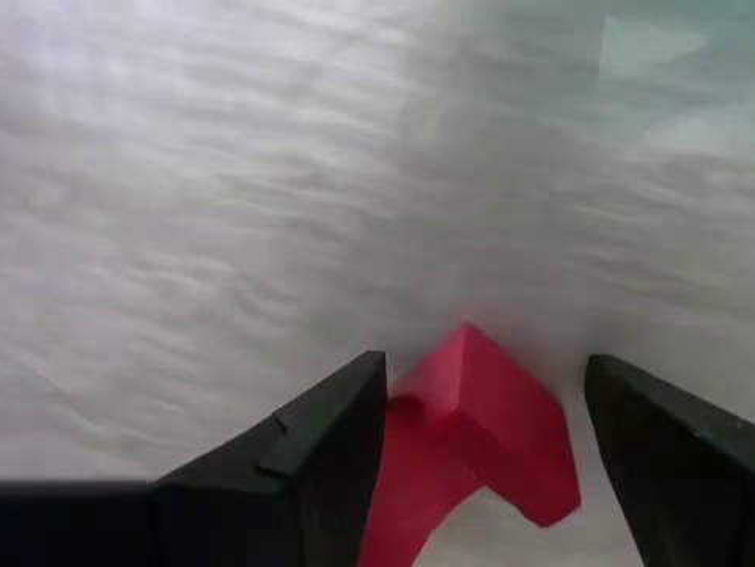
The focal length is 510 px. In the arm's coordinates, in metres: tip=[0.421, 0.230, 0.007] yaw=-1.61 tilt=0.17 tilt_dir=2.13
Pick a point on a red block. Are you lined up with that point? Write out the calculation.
Red block: at (472, 426)
Going straight down, the gripper lands at: (496, 371)
Error right in the image ~ -0.003 m
Error up in the image ~ 0.004 m
Image right, in the arm's axes = (cos(yaw), sin(yaw)) = (cos(-1.61), sin(-1.61)) = (-0.039, -0.999)
Image up, in the arm's axes = (-sin(yaw), cos(yaw)) = (0.999, -0.039)
Move = error right * image right + error up * image up = -0.003 * (-0.039, -0.999) + 0.004 * (0.999, -0.039) = (0.004, 0.003) m
New position = tip + move = (0.421, 0.230) + (0.004, 0.003) = (0.425, 0.233) m
Distance to move = sqrt(0.004**2 + 0.003**2) = 0.005 m
Lined up (within 0.02 m)? 0.005 < 0.02, so yes
